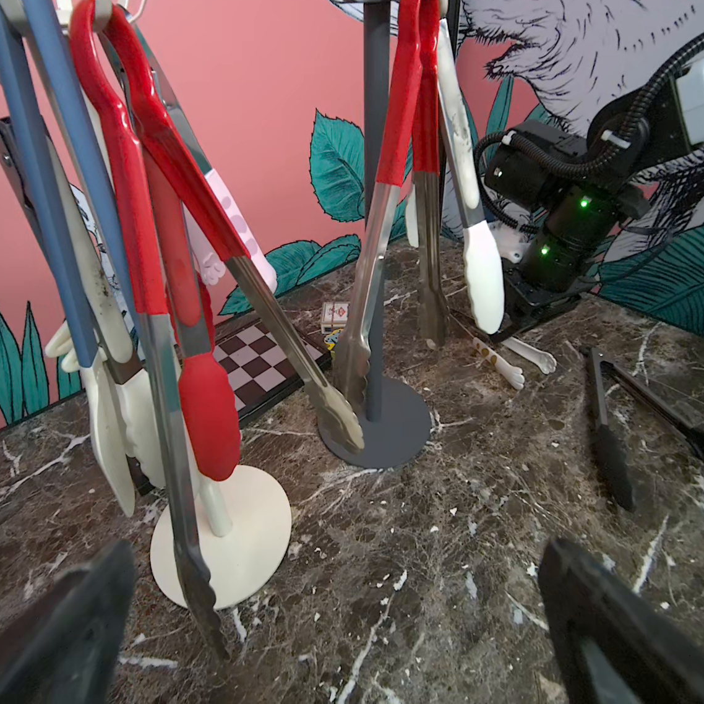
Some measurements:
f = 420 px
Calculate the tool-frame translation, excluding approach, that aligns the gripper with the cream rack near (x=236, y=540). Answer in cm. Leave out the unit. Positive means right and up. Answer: [-9.3, -27.7]
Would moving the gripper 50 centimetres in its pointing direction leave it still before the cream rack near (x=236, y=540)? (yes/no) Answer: no
